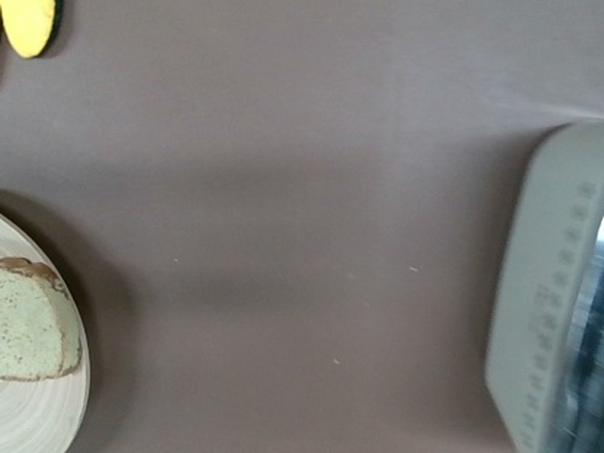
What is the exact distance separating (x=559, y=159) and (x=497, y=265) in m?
0.123

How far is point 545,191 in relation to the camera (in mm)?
388

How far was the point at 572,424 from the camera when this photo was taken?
0.997 ft

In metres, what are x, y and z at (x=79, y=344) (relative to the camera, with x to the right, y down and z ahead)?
(-0.197, 0.104, 0.491)

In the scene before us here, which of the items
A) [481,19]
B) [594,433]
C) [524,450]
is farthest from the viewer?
[481,19]

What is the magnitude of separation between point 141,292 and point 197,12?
0.247 m

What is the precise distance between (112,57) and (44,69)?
64 millimetres

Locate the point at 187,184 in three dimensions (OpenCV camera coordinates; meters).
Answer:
(-0.100, -0.036, 0.495)

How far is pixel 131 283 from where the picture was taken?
1.692 feet

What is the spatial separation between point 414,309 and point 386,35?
0.228 m

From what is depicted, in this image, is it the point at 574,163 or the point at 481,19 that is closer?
the point at 574,163

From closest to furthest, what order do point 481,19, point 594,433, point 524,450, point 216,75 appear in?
1. point 594,433
2. point 524,450
3. point 481,19
4. point 216,75

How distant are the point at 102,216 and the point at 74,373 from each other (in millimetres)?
144

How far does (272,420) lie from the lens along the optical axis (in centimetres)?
51.9

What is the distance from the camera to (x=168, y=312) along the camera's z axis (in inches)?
20.32

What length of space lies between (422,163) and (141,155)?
241 millimetres

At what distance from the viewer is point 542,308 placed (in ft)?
1.146

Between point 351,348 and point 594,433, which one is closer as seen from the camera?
point 594,433

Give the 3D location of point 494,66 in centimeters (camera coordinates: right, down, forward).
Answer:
(15.1, -12.6, 45.0)

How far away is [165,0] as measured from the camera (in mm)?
473

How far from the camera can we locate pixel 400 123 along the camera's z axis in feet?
1.526

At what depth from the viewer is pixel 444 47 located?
1.484ft

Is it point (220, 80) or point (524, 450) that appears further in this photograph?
point (220, 80)
